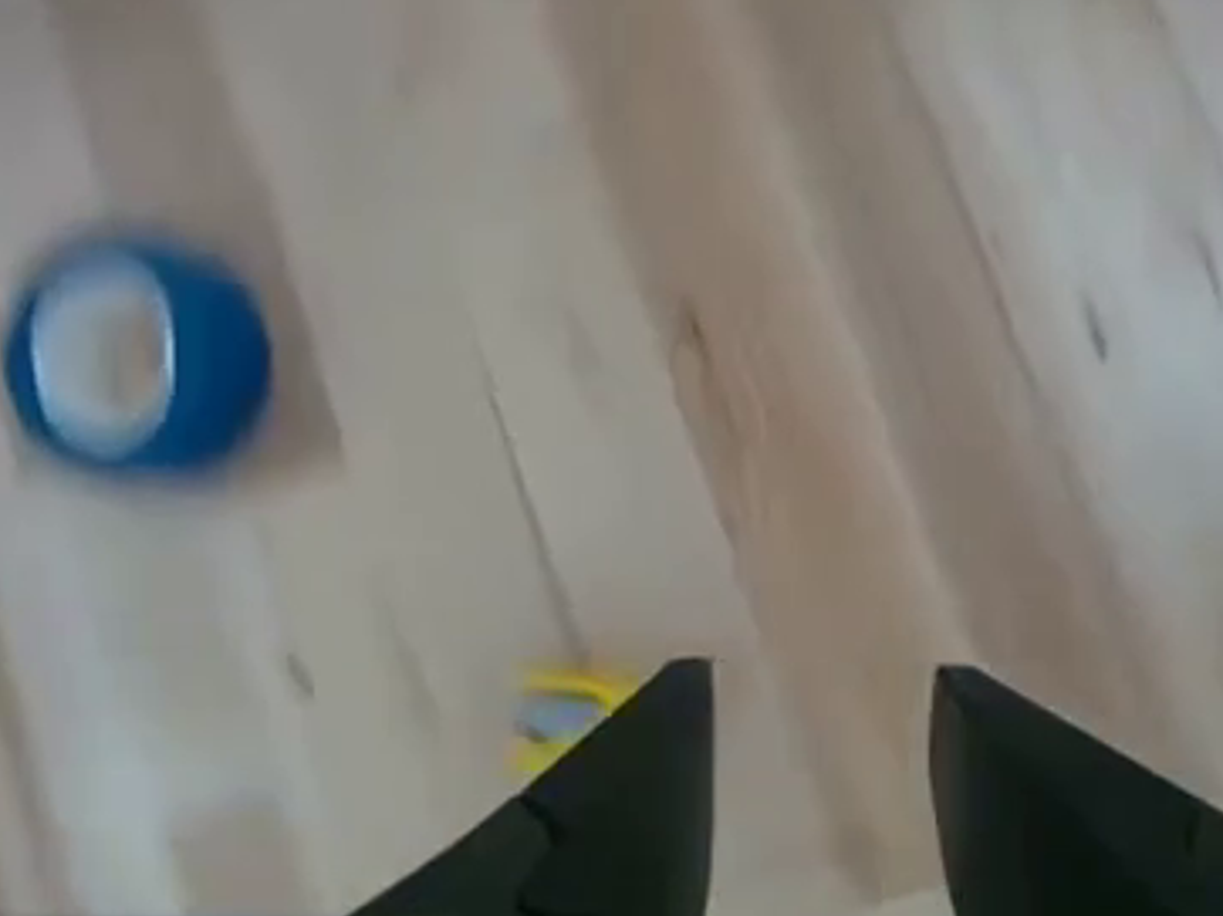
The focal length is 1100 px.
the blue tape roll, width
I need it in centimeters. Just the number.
6.9
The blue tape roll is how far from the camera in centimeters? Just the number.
27.5
